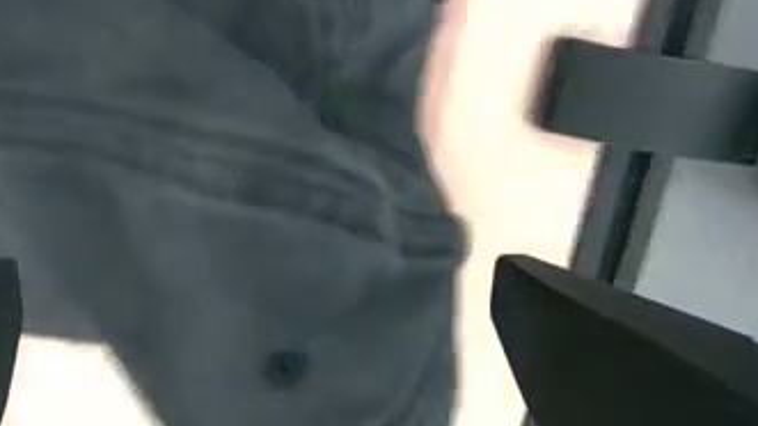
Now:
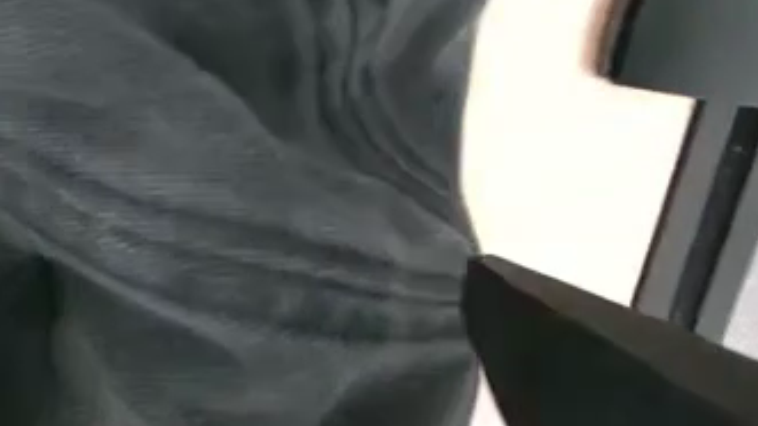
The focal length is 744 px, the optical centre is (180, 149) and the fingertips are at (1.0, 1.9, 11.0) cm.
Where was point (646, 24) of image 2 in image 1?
[568, 92]
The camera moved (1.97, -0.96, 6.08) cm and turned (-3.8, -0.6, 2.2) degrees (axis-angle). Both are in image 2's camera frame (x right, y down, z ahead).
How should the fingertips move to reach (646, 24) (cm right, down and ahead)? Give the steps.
In image 1: (568, 92)
Lens distortion: small
Without the rotation = (568, 92) rotated by (3.8, 0.6, -2.2) degrees = (578, 26)
Shift in x = 578 - 646 = -68 px
Pixels from centre = 578 - 180 = 398 px
Depth = (focal length × move right - pixels from centre × move ahead) / shift = (744 × 1.97 - 398 × 6.08) / (-68) = (1465.68 - 2419.84) / (-68) = -954.16 / (-68) = 14.0 cm
Right of the camera = (x - centre x) × depth / focal length = (646 - 180) × 14.0 / 744 = 8.8 cm
Down from the camera = (y - centre y) × depth / focal length = (24 - 149) × 14.0 / 744 = -2.4 cm
From the fingertips = (right, down, depth) - fingertips = (8.8, -2.4, 14.0) - (1.0, 1.9, 11.0) = (7.8, -4.3, 3.0) cm
Between the fingers? no
